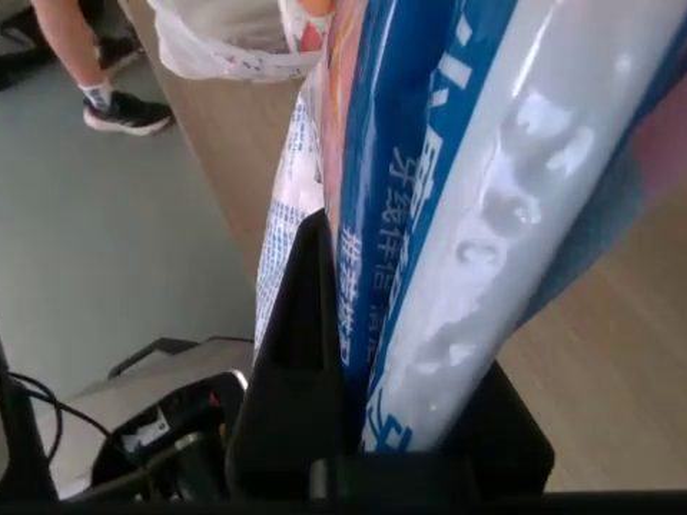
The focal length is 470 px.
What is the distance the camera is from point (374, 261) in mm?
72

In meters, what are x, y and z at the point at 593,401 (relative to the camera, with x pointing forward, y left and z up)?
(0.345, -0.178, -0.103)

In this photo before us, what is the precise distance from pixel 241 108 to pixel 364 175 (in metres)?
0.50

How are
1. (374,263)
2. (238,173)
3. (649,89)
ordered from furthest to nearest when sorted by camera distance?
(238,173) > (374,263) > (649,89)

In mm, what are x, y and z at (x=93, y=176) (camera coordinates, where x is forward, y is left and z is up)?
(1520, 848, 276)

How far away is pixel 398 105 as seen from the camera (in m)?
0.06

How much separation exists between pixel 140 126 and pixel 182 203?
373mm

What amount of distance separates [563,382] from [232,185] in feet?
1.11

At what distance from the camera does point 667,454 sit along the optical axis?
1.071 feet

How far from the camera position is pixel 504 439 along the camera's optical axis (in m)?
0.07

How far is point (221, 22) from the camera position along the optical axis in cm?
56.0

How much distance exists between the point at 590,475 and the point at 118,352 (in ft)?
3.85

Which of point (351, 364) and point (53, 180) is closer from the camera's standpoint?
point (351, 364)

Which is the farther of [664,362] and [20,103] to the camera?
[20,103]

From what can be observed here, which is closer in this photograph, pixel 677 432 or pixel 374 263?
pixel 374 263

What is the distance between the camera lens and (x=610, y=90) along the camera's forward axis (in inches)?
1.76

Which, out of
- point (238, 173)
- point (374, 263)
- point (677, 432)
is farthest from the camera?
point (238, 173)

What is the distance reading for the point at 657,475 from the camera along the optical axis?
321mm

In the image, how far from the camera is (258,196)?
1.494 ft

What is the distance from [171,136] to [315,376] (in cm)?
164.1

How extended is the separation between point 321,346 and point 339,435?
0.056 ft

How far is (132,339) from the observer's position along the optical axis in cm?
121.6

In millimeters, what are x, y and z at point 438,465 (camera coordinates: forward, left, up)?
(61, -12, -27)
